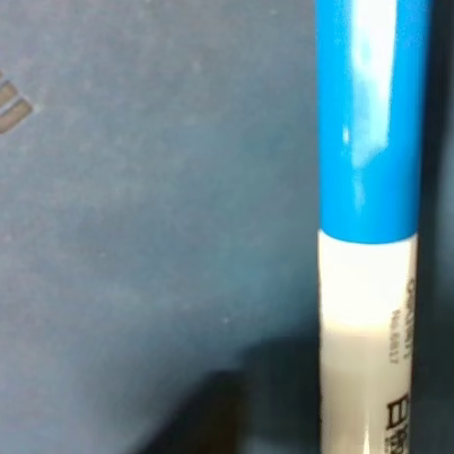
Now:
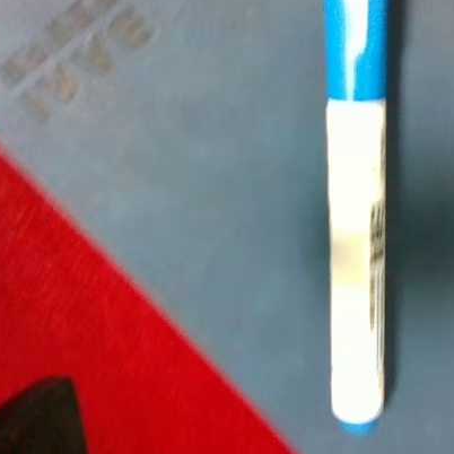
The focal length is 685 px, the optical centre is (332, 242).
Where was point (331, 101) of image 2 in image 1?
[326, 237]
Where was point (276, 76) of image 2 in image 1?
[240, 186]
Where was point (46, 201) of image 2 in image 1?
out of view
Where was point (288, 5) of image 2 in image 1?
[263, 73]
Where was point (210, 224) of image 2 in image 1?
[131, 403]
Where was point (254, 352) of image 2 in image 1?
out of view
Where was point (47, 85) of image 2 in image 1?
out of view
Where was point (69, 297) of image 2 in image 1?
out of view
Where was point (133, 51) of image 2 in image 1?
out of view
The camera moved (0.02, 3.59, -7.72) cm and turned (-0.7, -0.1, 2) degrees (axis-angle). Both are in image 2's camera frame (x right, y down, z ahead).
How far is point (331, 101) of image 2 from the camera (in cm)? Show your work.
Match in image 1: (326, 237)
Lens distortion: small
Corrected for the turn = (326, 237) rotated by (0.7, 0.1, -2) degrees = (327, 229)
Disparity in y = 229 - 101 = 128 px
Pixels from centre = 229 - 242 = -13 px
Depth = (focal length * move down - pixels from centre * move ahead) / disparity = (685 * 3.59 - (-13) * (-7.72)) / 128 = (2459.15 - 100.36) / 128 = 2358.79 / 128 = 18.4 cm
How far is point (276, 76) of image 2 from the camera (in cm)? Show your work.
Match in image 1: (240, 186)
Lens distortion: small
Corrected for the turn = (240, 186) rotated by (0.7, 0.1, -2) degrees = (239, 181)
Disparity in y = 181 - 76 = 105 px
Pixels from centre = 181 - 242 = -61 px
Depth = (focal length * move down - pixels from centre * move ahead) / disparity = (685 * 3.59 - (-61) * (-7.72)) / 105 = (2459.15 - 470.92) / 105 = 1988.23 / 105 = 18.9 cm
